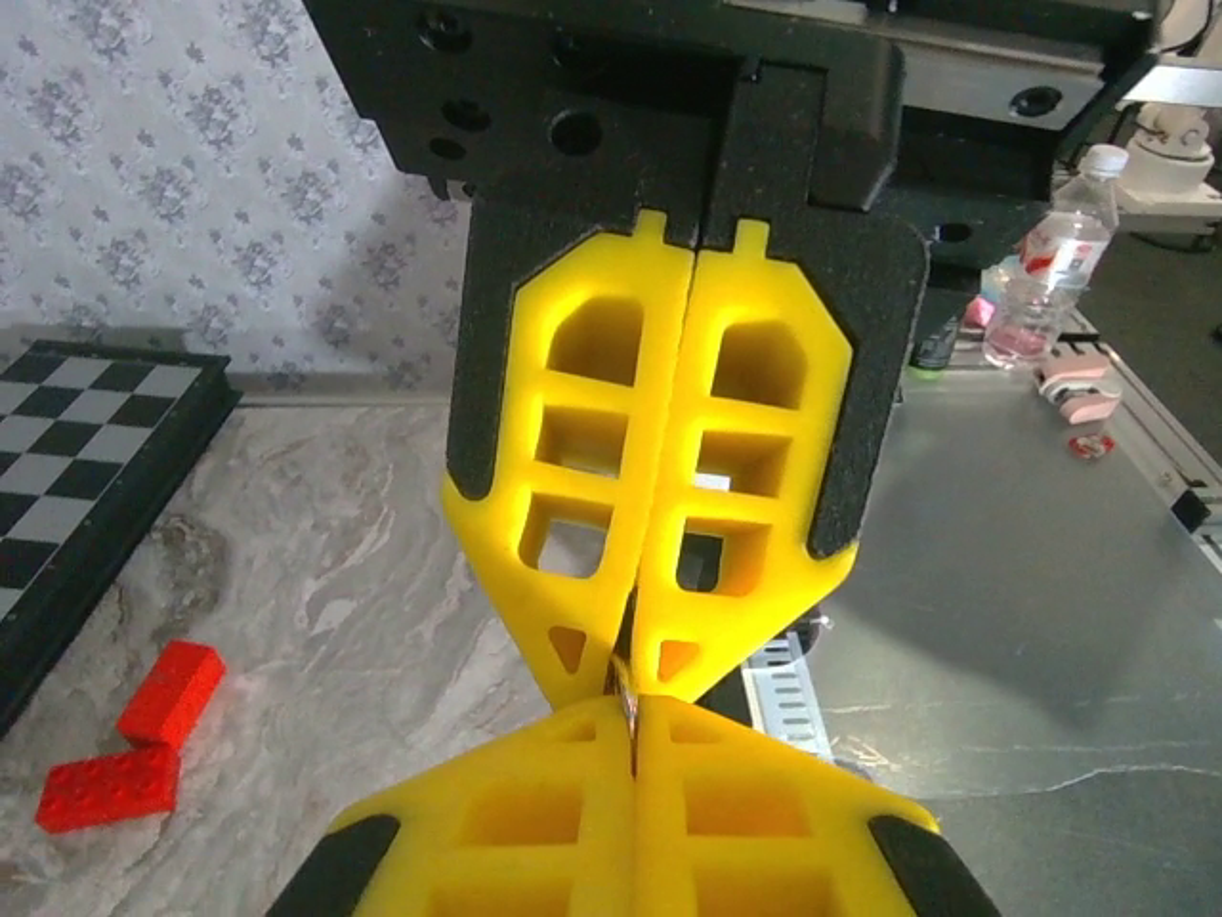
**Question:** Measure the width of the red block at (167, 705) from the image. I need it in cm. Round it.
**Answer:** around 4 cm

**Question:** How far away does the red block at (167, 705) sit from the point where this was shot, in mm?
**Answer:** around 442 mm

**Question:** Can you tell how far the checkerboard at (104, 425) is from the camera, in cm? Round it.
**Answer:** around 59 cm

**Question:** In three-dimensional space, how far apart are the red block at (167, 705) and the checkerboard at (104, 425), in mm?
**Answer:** around 272 mm

